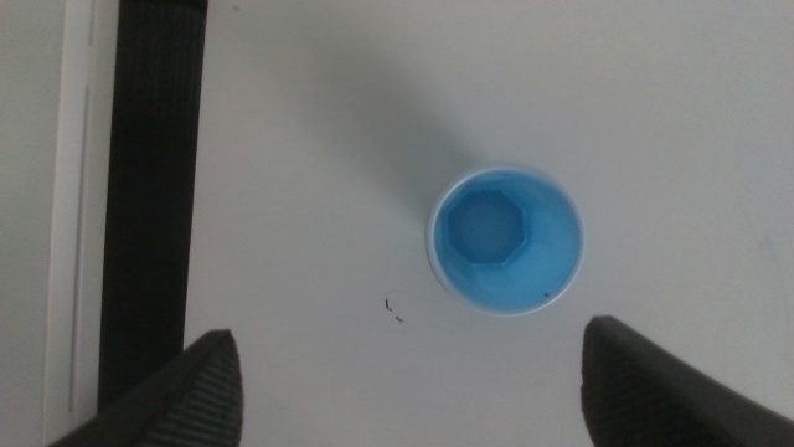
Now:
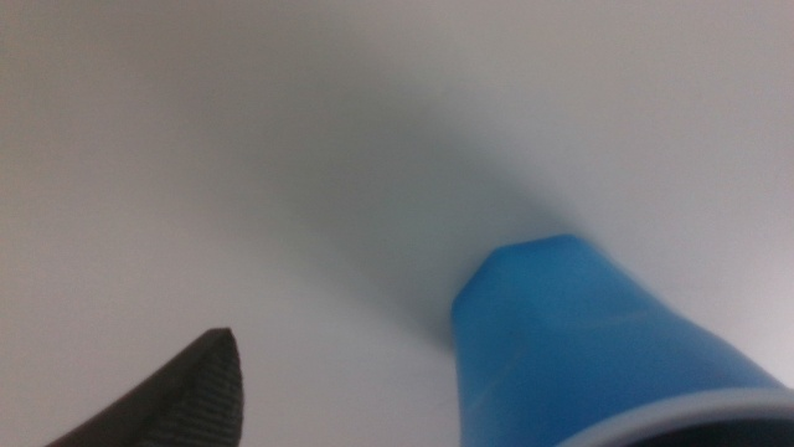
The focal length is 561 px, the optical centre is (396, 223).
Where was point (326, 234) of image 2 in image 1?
[394, 195]
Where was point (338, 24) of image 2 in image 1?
[412, 116]
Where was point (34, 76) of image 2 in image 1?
[303, 120]
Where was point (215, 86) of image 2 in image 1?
[365, 132]
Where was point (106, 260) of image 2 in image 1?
[306, 192]
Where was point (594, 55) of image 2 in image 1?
[506, 140]
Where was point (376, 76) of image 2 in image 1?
[423, 136]
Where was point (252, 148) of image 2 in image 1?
[373, 156]
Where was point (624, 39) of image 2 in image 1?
[518, 135]
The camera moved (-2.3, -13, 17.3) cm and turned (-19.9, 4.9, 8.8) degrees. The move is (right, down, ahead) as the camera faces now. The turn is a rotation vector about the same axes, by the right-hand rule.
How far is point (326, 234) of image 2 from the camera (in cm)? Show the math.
Match in image 1: (394, 195)
Lens distortion: small
Without the rotation = (394, 195) rotated by (19.9, -4.9, -8.8) degrees = (323, -8)
Shift in y = -8 − 234 = -242 px
Pixels from centre = -8 − 223 = -231 px
Depth = (focal length × move down − pixels from centre × move ahead) / shift = (561 × (-13) − (-231) × 17.3) / (-242) = (-7293 − (-3996.3)) / (-242) = -3296.7 / (-242) = 13.6 cm
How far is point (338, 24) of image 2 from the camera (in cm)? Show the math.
Match in image 1: (412, 116)
Lens distortion: small
Without the rotation = (412, 116) rotated by (19.9, -4.9, -8.8) degrees = (327, -107)
Shift in y = -107 − 24 = -131 px
Pixels from centre = -107 − 223 = -330 px
Depth = (focal length × move down − pixels from centre × move ahead) / shift = (561 × (-13) − (-330) × 17.3) / (-131) = (-7293 − (-5709)) / (-131) = -1584 / (-131) = 12.1 cm
